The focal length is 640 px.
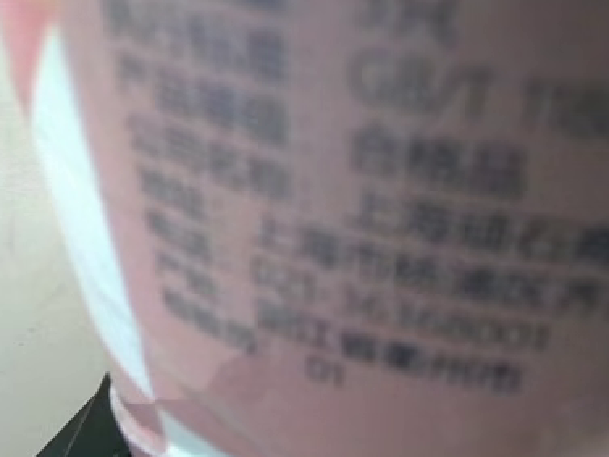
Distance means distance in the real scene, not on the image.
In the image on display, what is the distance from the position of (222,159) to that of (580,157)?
0.079 ft

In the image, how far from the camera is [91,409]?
0.229 ft

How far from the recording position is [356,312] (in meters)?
0.045

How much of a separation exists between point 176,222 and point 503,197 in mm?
24

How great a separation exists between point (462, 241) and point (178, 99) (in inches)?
0.86

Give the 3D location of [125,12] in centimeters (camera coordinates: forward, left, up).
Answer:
(4.5, 1.2, 1.5)

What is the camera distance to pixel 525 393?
0.045 metres

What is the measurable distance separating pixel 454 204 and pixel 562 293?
0.010 m

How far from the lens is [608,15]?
3.6 centimetres

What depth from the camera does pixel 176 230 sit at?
0.049 m

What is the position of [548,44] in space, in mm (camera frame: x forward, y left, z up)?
(37, -15, 11)

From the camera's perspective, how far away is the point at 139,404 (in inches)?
2.27

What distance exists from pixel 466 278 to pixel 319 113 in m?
0.015

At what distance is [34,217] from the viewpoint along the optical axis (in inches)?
4.52

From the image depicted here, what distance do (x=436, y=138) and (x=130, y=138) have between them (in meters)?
0.023

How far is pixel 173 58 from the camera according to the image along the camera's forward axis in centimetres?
4.4

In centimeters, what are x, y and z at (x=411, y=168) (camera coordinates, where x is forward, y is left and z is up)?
(4.1, -0.7, 0.4)

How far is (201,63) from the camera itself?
4.4cm
